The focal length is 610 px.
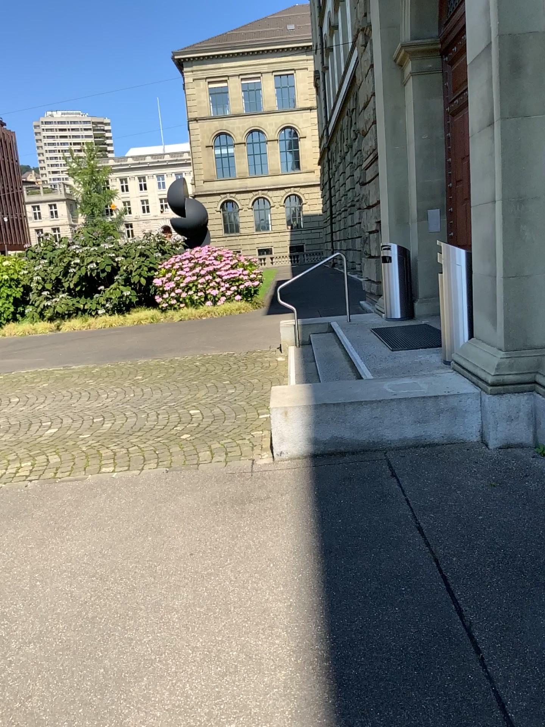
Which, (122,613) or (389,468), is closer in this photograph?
(122,613)

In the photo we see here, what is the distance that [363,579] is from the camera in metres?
2.77

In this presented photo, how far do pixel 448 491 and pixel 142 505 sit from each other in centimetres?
188

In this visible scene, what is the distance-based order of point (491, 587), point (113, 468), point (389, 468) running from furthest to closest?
1. point (113, 468)
2. point (389, 468)
3. point (491, 587)

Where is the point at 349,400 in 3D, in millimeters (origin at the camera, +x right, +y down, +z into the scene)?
(557, 321, 4332)

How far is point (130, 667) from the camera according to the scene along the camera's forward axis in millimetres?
2348

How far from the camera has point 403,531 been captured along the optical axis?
3.16 metres

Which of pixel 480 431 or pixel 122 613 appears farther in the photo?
pixel 480 431

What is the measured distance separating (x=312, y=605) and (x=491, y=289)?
8.72 feet

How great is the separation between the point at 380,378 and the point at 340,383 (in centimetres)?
41

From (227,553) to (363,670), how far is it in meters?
1.10

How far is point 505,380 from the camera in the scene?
4133 mm

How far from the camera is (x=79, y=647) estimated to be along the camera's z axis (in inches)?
98.0

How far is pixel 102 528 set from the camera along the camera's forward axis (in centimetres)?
355

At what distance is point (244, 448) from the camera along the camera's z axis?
491cm

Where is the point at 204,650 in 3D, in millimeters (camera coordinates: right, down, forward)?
(-266, 1172, 2410)

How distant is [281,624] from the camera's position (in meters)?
2.52

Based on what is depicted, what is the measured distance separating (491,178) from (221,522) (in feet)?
9.59

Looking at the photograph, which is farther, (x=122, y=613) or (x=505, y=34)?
(x=505, y=34)

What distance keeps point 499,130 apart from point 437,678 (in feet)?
11.1

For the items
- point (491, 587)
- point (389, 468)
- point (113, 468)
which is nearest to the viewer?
point (491, 587)

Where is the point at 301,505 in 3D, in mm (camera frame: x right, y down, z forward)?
(176, 891, 3600)

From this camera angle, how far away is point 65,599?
285cm
